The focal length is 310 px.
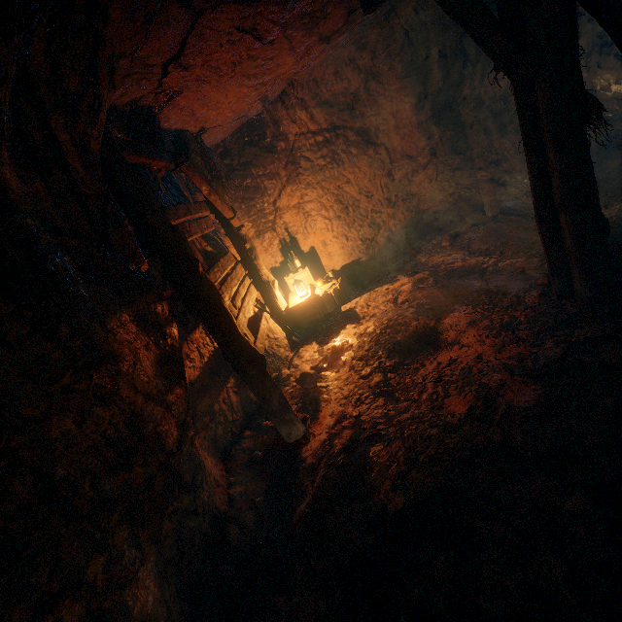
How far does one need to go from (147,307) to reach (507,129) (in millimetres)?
8627

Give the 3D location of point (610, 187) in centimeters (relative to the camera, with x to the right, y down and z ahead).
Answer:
(588, -243, 610)

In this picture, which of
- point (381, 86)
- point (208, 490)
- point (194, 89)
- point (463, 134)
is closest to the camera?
point (208, 490)

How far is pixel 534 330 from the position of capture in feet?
12.8

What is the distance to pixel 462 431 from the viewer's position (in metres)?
3.13

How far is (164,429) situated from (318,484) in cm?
171

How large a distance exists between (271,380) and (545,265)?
15.3ft

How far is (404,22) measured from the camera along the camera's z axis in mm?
5605

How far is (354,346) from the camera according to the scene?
5.34 meters

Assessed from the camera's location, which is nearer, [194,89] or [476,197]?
[194,89]

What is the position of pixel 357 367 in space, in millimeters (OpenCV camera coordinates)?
(746, 918, 5023)

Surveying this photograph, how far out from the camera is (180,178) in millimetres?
6992

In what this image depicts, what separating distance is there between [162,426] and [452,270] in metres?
5.70

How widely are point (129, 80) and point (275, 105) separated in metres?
4.07

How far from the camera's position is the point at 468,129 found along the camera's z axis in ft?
23.4

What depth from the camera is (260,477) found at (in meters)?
3.92

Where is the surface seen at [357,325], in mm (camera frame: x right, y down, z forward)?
(864, 264, 5820)

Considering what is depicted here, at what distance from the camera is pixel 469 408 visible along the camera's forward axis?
3340mm

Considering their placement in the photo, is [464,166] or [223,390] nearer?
[223,390]

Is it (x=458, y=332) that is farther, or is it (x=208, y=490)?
(x=458, y=332)

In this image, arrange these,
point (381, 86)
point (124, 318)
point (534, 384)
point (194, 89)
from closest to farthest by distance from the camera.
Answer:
point (124, 318), point (534, 384), point (194, 89), point (381, 86)

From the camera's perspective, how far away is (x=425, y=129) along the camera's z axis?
7.32 meters

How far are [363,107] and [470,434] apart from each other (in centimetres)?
716
